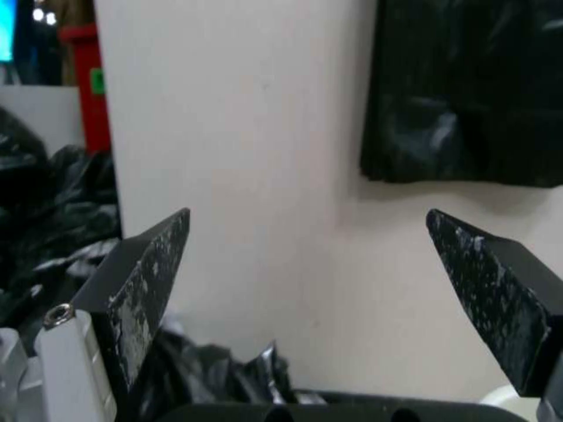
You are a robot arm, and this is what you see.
farthest of the spot at (67, 202) and the spot at (379, 95)	The spot at (67, 202).
the spot at (311, 111) camera range	460 mm.
the spot at (191, 388) camera range	338 mm.
camera range to the spot at (251, 221)	510 mm.
